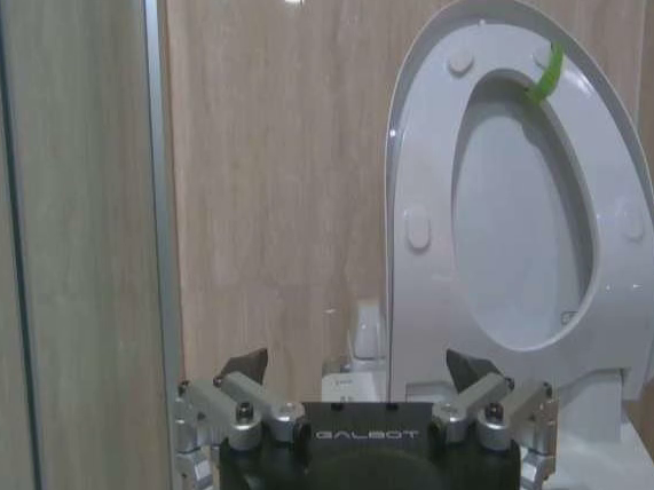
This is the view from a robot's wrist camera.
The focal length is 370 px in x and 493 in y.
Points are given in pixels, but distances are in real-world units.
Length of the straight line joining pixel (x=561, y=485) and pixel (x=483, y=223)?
Around 30.0 cm
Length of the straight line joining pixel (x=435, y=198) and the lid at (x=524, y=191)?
Around 18.1 cm
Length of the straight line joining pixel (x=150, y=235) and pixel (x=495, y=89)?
Around 67.7 cm
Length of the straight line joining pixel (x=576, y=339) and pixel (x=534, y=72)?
Around 29.5 cm
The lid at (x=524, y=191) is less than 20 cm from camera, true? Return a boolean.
False
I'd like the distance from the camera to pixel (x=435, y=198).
Around 49.1 cm
